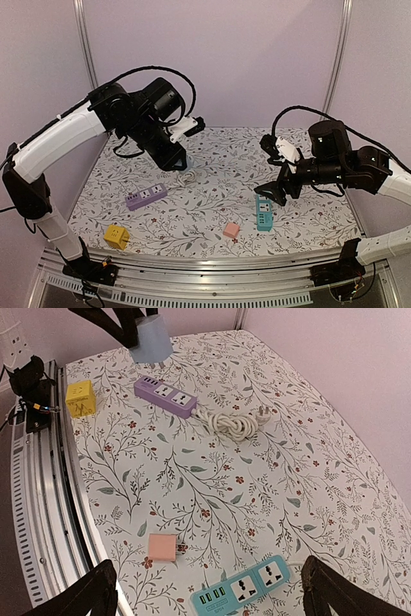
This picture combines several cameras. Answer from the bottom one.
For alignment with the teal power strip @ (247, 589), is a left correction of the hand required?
no
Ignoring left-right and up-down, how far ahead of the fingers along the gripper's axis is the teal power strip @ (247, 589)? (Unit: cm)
11.8 cm
